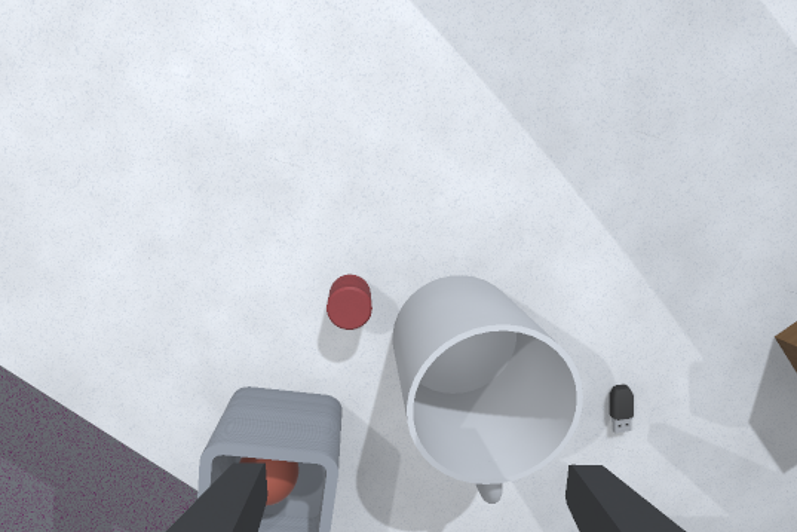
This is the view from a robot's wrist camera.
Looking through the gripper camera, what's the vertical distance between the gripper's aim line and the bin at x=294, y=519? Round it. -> The up/down move of the end effector in its own frame that lines it up with the bin is 17 cm down.
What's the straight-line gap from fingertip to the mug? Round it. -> The distance separating the mug from the fingertips is 20 cm.
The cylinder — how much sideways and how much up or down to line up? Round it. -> Pointing the fingers straight at the cylinder calls for a shift of 3 cm to the left and 0 cm up.
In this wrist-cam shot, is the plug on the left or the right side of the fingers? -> Compared with the jaws, the plug is off to the right.
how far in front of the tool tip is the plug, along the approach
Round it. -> The forward offset of the plug from the gripper's fingertips along the gripper's pointing direction is 18 cm.
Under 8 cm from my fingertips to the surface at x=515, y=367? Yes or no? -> No.
